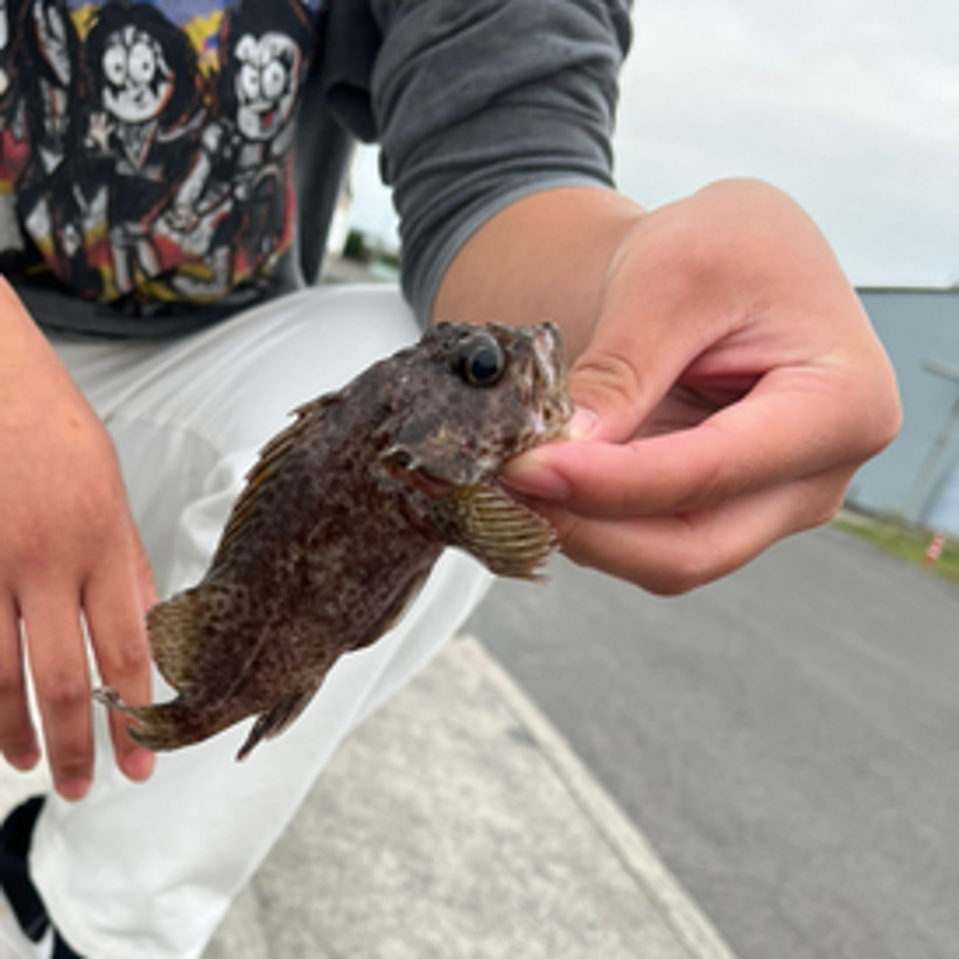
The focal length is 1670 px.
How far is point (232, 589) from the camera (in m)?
0.50
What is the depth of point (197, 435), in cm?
76.1
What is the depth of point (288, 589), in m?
0.49
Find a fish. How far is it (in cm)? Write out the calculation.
Position in the image: (355, 526)
Endpoints: (138, 743), (558, 330)
Apparent span = √((558 - 138)² + (743 - 330)²) = 589 px
Real span ≈ 16.9 cm
Distance = focal length × real span / apparent span = 1670 × 16.9 / 589 = 47.9 cm
